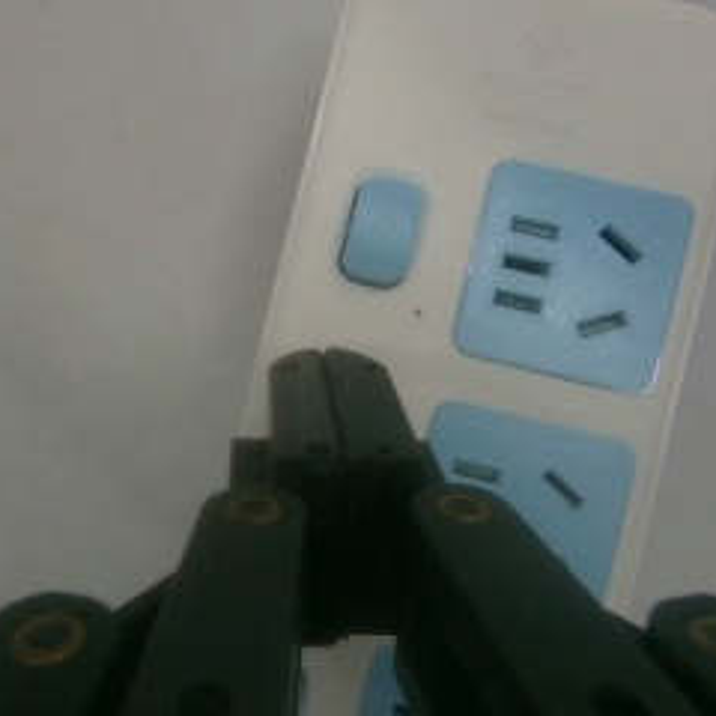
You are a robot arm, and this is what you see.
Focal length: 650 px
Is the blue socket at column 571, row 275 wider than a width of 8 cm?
no
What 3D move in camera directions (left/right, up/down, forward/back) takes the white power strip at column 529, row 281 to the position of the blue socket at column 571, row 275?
0.7 cm to the right, 0.1 cm up, 0.0 cm back
